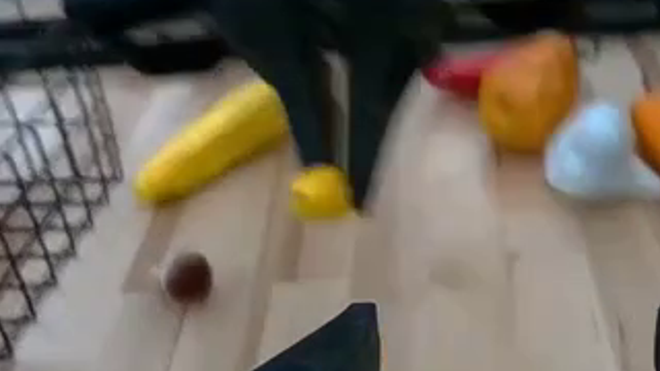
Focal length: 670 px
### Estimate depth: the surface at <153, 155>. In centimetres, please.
The surface at <153, 155> sits about 50.9 centimetres away.

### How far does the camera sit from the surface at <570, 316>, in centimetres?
That's 32.8 centimetres.

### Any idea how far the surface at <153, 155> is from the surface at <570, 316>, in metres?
Roughly 0.318 metres.

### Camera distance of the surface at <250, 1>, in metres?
It's roughly 0.233 metres from the lens.

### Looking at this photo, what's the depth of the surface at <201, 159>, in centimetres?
It's about 46.0 centimetres away.

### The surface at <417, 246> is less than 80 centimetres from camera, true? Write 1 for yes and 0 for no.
1

